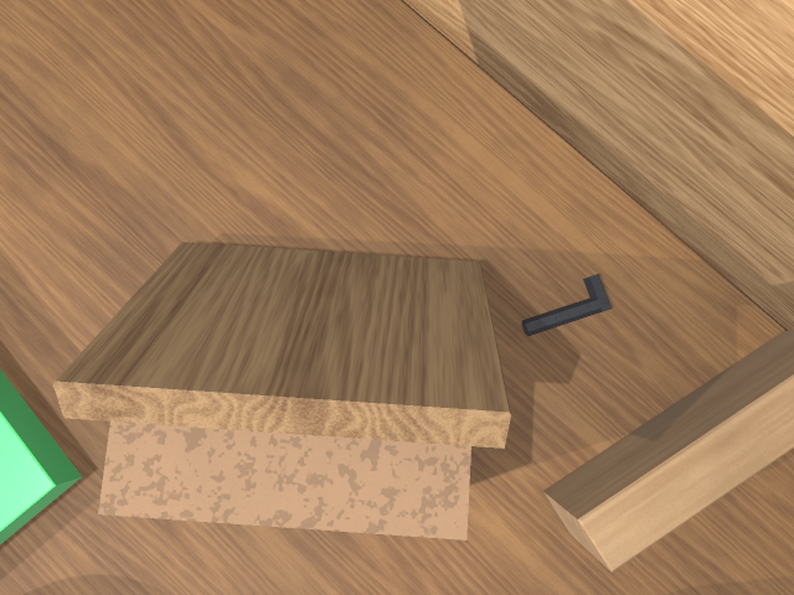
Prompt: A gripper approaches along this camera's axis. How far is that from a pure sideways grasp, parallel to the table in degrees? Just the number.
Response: 82

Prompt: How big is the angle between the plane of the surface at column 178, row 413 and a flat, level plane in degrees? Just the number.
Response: 37

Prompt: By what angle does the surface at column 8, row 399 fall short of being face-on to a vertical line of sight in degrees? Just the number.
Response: 90

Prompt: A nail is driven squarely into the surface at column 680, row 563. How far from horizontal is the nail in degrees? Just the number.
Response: 90

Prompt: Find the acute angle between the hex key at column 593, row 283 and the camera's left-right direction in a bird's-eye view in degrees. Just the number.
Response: 18

